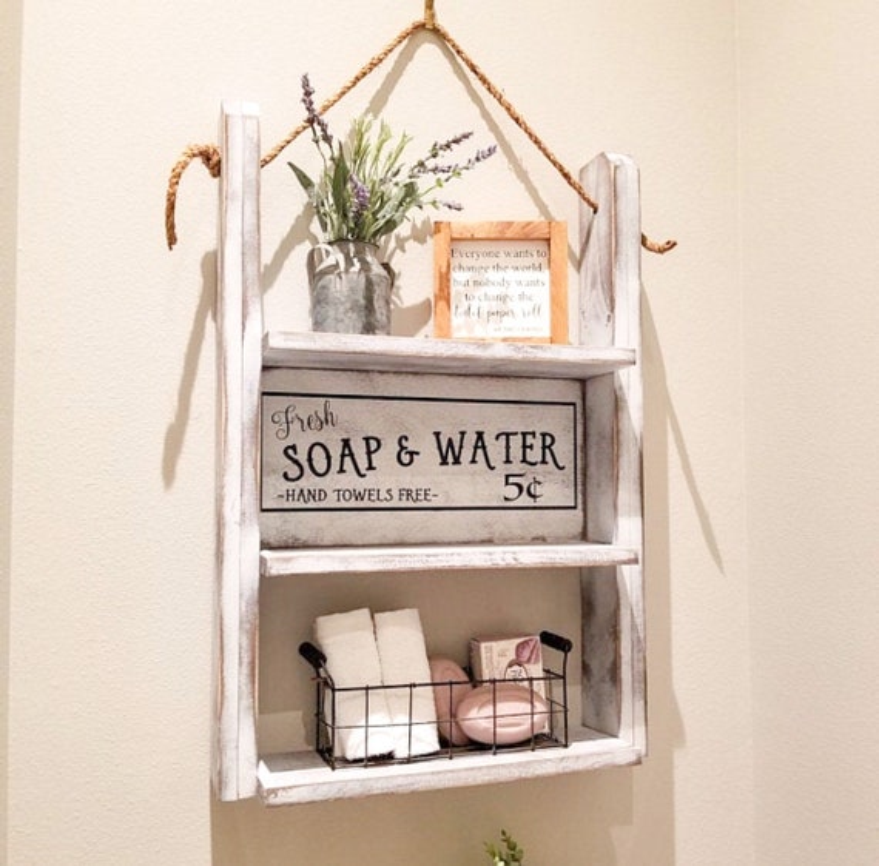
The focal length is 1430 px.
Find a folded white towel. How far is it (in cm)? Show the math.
Location: (355, 675)
Endpoints: (343, 614), (367, 755)
Size in pixels = √((367 - 343)² + (755 - 614)²) = 143 px
True size ≈ 13.6 cm
Distance from the camera = focal length · true size / size in pixels = 1430 · 13.6 / 143 = 136.0 cm
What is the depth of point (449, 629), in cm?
146.1
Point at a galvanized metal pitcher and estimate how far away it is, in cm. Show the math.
Location: (349, 288)
Endpoints: (330, 244), (367, 333)
Size in pixels = √((367 - 330)² + (333 - 244)²) = 96 px
True size ≈ 9.1 cm
Distance from the camera = focal length · true size / size in pixels = 1430 · 9.1 / 96 = 135.6 cm
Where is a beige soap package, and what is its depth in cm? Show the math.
Location: (509, 660)
Endpoints: (471, 652), (542, 666)
Size in pixels = √((542 - 471)² + (666 - 652)²) = 72 px
True size ≈ 7.3 cm
Distance from the camera = focal length · true size / size in pixels = 1430 · 7.3 / 72 = 145.0 cm
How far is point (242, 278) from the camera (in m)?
1.313
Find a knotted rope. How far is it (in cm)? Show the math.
Location: (369, 68)
Endpoints: (184, 151), (674, 244)
Size in pixels = √((674 - 184)² + (244 - 151)²) = 499 px
True size ≈ 46.7 cm
Distance from the camera = focal length · true size / size in pixels = 1430 · 46.7 / 499 = 133.8 cm
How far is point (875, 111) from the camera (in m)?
1.418
